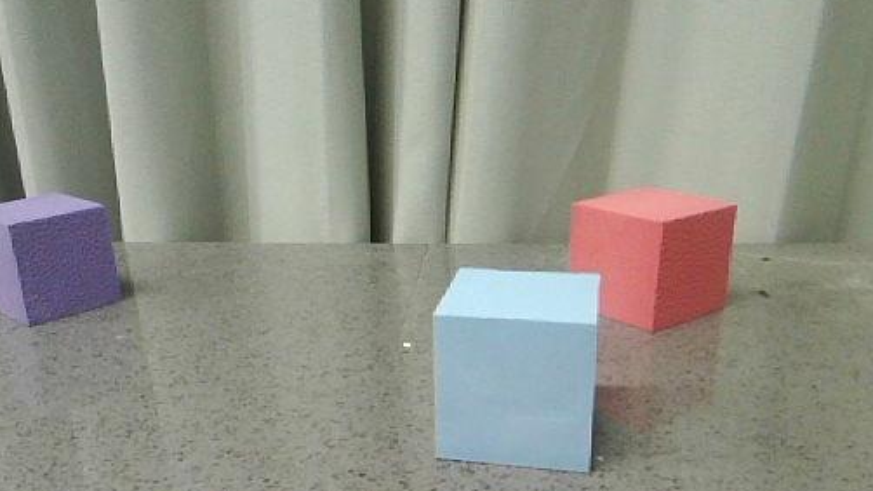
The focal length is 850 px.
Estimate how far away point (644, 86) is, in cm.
59.8
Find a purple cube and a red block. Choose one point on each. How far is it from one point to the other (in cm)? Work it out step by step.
Purple cube: pixel (46, 256), depth ~ 49.0 cm
Red block: pixel (656, 242), depth ~ 43.7 cm
Difference in the image plane ~ 33.0 cm
Depth difference = 49.0 - 43.7 = 5.3 cm
Distance = sqrt(difference in the image plane**2 + depth difference**2) = sqrt(33.0**2 + 5.3**2) = 33.4 cm
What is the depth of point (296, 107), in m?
0.617
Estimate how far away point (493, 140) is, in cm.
59.8
